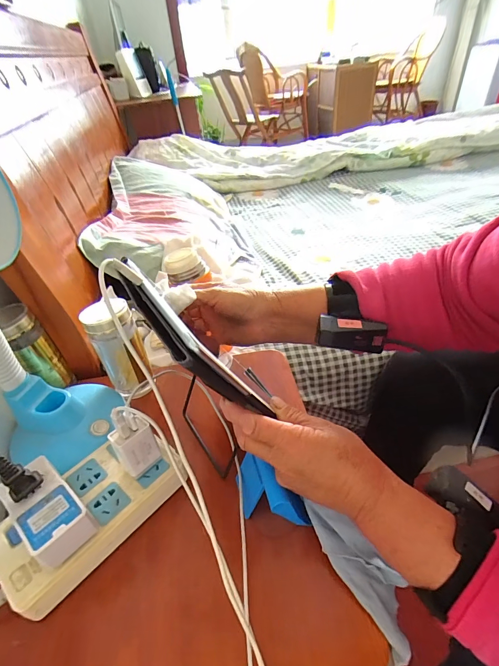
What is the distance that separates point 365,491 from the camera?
0.891 feet

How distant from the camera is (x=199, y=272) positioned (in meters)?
0.534

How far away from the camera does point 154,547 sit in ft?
1.095

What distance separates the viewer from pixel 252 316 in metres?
0.388

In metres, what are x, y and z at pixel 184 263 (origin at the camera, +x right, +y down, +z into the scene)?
(-0.097, -0.103, 0.522)

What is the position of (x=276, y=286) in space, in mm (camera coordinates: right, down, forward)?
(60, -104, 789)

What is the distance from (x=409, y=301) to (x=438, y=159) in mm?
1237

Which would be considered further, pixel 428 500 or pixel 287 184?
pixel 287 184

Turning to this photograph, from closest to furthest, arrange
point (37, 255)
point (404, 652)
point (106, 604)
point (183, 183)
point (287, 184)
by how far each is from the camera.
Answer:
point (404, 652)
point (106, 604)
point (37, 255)
point (183, 183)
point (287, 184)

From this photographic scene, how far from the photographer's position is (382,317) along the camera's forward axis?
0.360 m

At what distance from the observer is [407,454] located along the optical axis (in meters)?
0.593

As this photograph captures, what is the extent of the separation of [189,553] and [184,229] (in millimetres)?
714

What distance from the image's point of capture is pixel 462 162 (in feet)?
4.278

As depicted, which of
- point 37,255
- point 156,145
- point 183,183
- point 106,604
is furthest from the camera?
point 156,145

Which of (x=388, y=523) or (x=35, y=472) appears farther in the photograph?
(x=35, y=472)

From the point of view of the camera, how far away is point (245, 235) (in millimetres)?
1015

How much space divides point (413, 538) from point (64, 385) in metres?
0.477

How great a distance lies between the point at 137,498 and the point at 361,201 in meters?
1.120

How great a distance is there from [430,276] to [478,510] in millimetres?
219

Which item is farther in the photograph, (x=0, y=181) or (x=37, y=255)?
(x=37, y=255)

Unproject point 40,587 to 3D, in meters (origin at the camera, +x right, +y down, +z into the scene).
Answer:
(-0.180, 0.219, 0.283)

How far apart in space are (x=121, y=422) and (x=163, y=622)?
0.176 meters

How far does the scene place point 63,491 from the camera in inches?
11.98
